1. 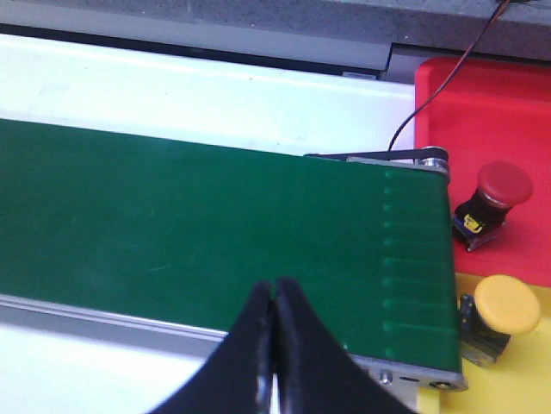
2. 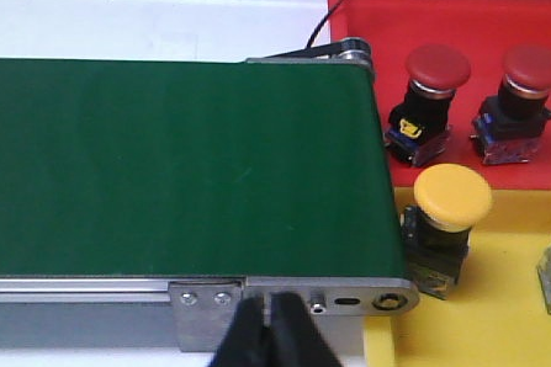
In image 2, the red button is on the right.
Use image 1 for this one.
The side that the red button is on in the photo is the right.
